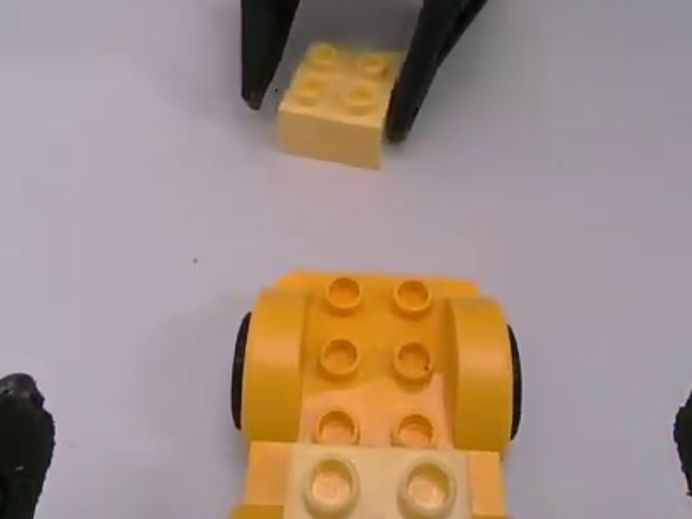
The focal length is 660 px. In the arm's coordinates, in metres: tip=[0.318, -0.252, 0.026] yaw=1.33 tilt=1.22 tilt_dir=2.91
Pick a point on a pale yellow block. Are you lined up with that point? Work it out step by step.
Pale yellow block: pixel (380, 514)
Where the gripper would land, going straight down: (366, 476)
Gap right in the image ≈ 0.003 m
Gap up in the image ≈ -0.007 m
Image right, in the arm's axes = (cos(yaw), sin(yaw)) = (cos(1.33), sin(1.33)) = (0.238, 0.971)
Image up, in the arm's axes = (-sin(yaw), cos(yaw)) = (-0.971, 0.238)
Move = gap right × image right + gap up × image up = 0.003 × (0.238, 0.971) + (-0.007) × (-0.971, 0.238) = (0.008, 0.001) m
New position = tip + move = (0.318, -0.252) + (0.008, 0.001) = (0.326, -0.251) m
Distance to move = √(0.008² + 0.001²) = 0.008 m
Lined up (within 0.02 m)? 0.008 < 0.02, so yes
